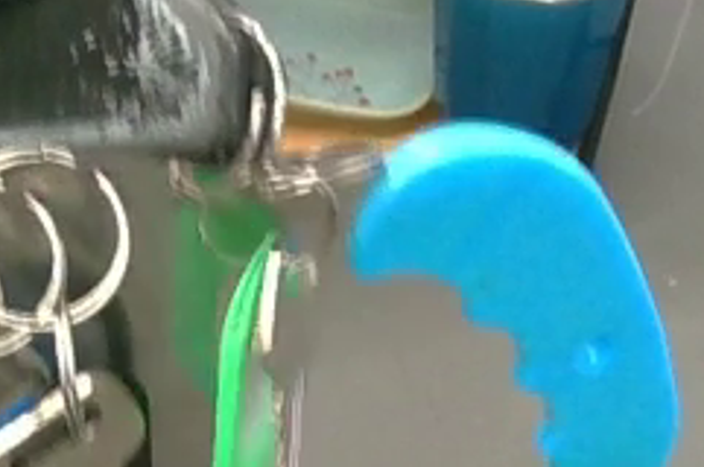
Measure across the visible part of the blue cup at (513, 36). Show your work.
Physical size ≈ 7.6 cm
Opposite edges: (436, 27), (613, 49)
Size in the image = sqrt((613 - 436)^2 + (49 - 27)^2) = 178 px
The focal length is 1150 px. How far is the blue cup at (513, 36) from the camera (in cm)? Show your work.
Depth = focal length * physical size / size in the image = 1150 * 7.6 / 178 = 49.1 cm
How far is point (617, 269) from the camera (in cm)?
16.9
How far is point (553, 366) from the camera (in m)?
0.18
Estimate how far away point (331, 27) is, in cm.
62.4
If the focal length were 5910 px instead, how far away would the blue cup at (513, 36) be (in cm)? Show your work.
Depth = focal length * physical size / size in the image = 5910 * 7.6 / 178 = 252.3 cm
